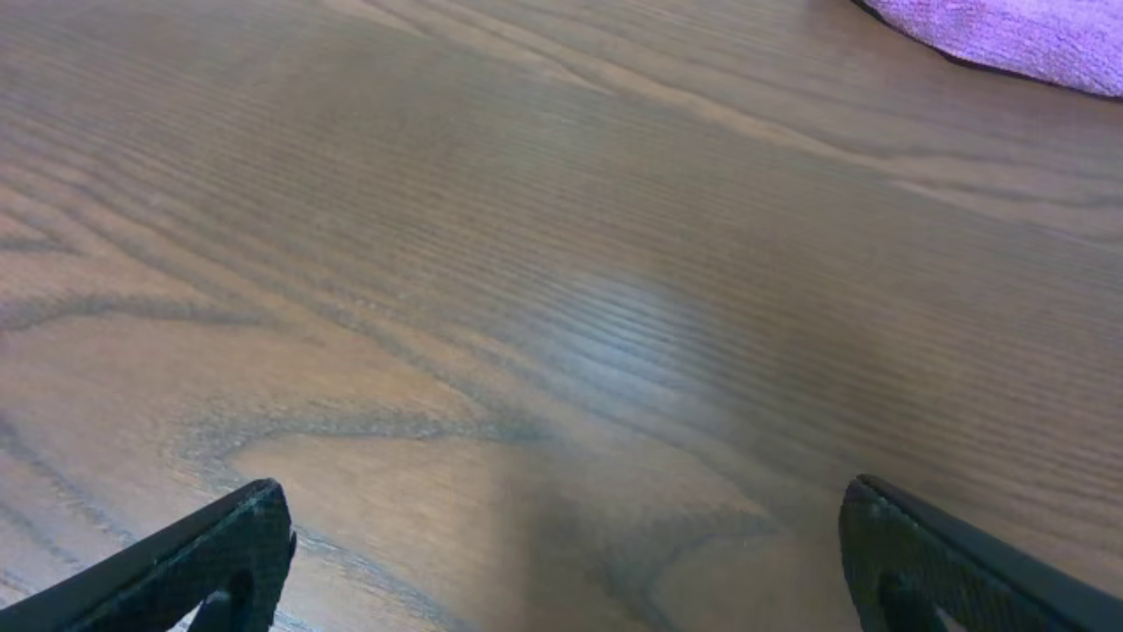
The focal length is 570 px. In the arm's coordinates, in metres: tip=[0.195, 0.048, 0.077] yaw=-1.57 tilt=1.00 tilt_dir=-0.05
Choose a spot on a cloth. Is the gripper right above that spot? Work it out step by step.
Cloth: pixel (1050, 41)
Going straight down, the gripper lands at: (533, 589)
Gap right in the picture ≈ 0.273 m
Gap up in the picture ≈ 0.269 m
Picture right, in the arm's axes = (cos(yaw), sin(yaw)) = (cos(-1.57), sin(-1.57)) = (0.001, -1.000)
Picture up, in the arm's axes = (-sin(yaw), cos(yaw)) = (1.000, 0.001)
Move = gap right · picture right + gap up · picture up = 0.273 · (0.001, -1.000) + 0.269 · (1.000, 0.001) = (0.269, -0.273) m
New position = tip + move = (0.195, 0.048) + (0.269, -0.273) = (0.464, -0.225) m
Distance to move = √(0.269² + (-0.273)²) = 0.383 m
Lined up (within 0.02 m)? 0.383 ≥ 0.02, so no
